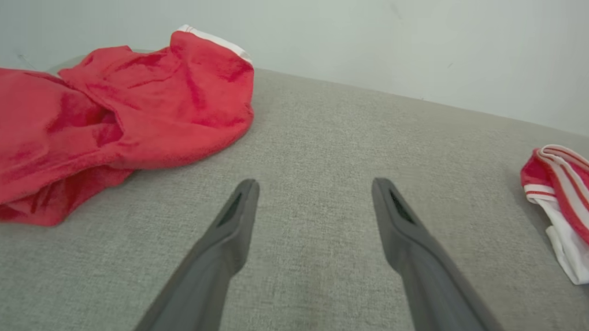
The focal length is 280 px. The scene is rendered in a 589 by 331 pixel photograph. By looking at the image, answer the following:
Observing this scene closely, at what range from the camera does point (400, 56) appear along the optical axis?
611 mm

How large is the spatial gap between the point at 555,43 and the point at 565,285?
0.649 m

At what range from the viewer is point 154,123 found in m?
0.190

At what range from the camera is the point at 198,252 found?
72mm

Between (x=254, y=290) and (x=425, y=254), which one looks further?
(x=254, y=290)

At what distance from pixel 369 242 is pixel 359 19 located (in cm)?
53.4

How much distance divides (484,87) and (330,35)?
0.387 meters

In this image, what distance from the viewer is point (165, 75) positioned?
24.7 centimetres

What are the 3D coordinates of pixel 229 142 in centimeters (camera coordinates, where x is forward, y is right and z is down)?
(22.4, -5.0, -1.8)

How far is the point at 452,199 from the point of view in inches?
8.64

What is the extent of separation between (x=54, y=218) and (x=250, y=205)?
14.2 centimetres

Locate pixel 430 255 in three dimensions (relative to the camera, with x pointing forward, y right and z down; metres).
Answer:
(0.069, 0.033, 0.022)

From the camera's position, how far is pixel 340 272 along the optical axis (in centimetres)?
16.5

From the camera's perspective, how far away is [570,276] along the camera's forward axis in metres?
0.179

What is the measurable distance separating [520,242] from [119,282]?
25.3 cm

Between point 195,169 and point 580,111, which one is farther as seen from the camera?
point 580,111

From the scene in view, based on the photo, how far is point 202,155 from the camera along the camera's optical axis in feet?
0.679

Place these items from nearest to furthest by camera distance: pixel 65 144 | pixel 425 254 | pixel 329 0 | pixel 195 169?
pixel 425 254, pixel 65 144, pixel 195 169, pixel 329 0

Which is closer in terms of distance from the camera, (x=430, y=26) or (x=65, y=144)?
(x=65, y=144)

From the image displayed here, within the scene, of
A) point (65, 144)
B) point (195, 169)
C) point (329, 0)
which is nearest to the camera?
point (65, 144)

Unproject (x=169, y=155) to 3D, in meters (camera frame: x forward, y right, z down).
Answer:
(0.187, -0.080, -0.007)

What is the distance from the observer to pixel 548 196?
0.213 m

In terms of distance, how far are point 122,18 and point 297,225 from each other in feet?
2.196
